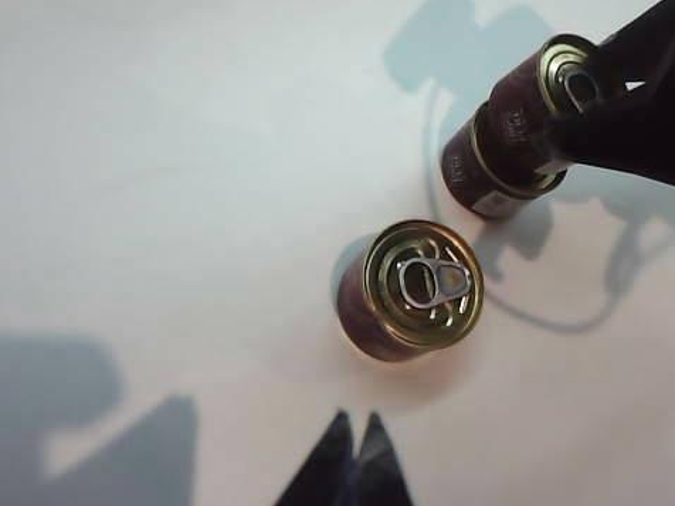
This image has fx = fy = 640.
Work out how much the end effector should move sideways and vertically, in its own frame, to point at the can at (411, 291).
0.5 cm to the right; 8.3 cm down
